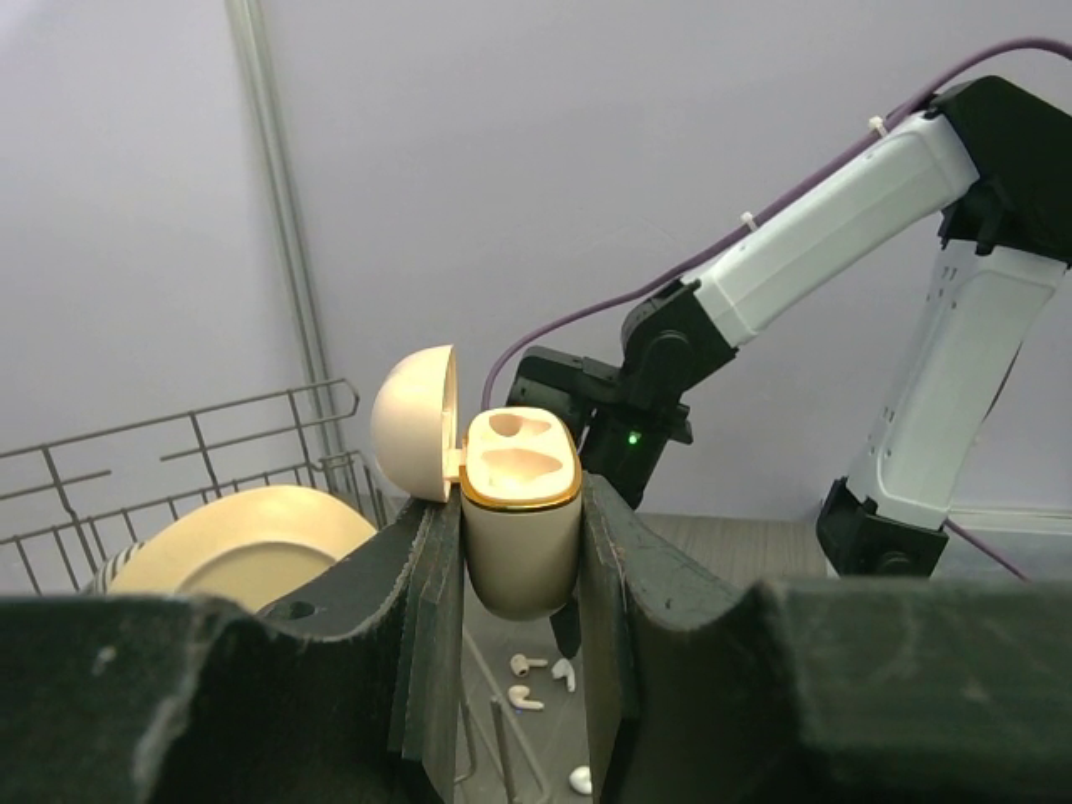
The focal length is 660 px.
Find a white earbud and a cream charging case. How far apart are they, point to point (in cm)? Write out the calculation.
White earbud: at (533, 707), depth ≈ 52.5 cm
Cream charging case: at (515, 464), depth ≈ 12.1 cm
Difference across the image ≈ 23.1 cm
Depth difference = 52.5 − 12.1 = 40.4 cm
Total distance = √(difference across the image² + depth difference²) = √(23.1² + 40.4²) = 46.5 cm
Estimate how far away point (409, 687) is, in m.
0.076
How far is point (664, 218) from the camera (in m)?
0.783
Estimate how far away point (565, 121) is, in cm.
78.8
